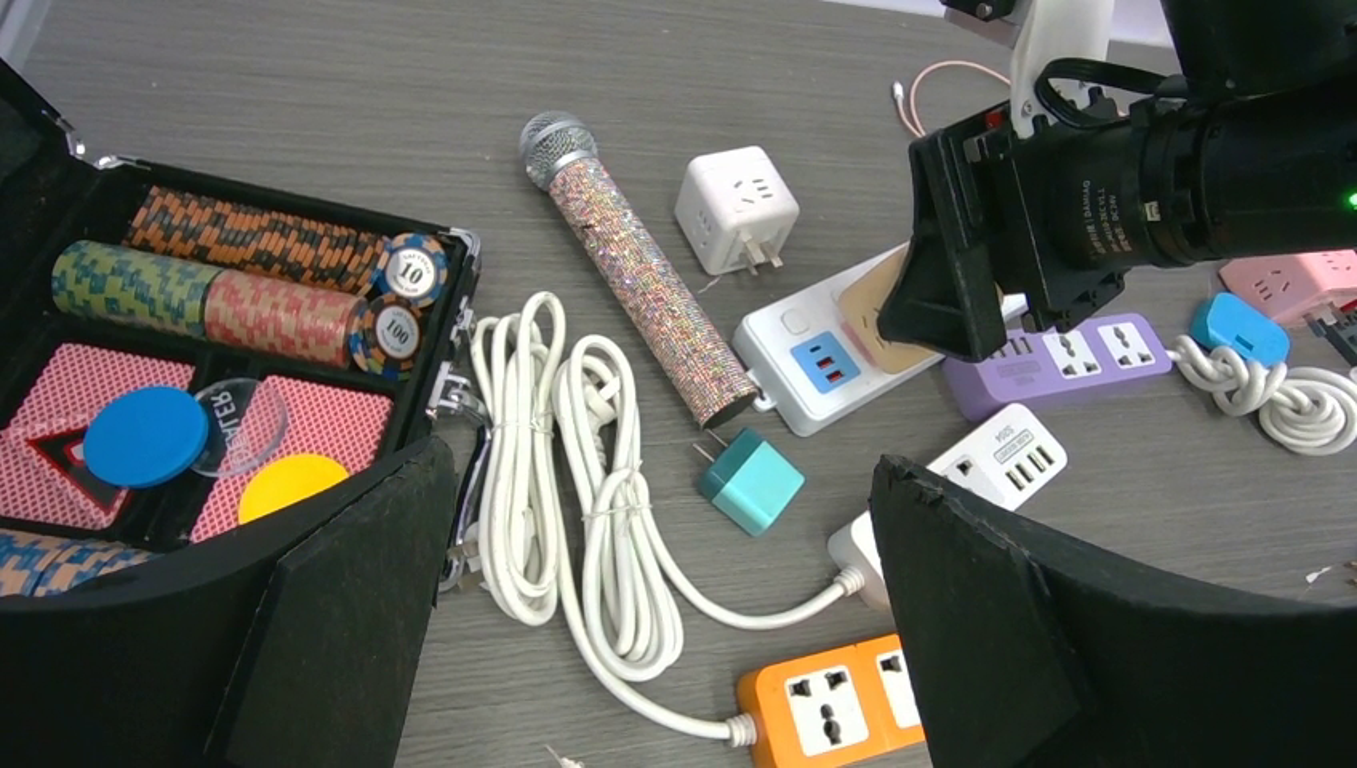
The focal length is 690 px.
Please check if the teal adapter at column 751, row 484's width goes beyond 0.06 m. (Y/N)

N.

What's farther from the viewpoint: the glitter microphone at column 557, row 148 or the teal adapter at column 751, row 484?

The glitter microphone.

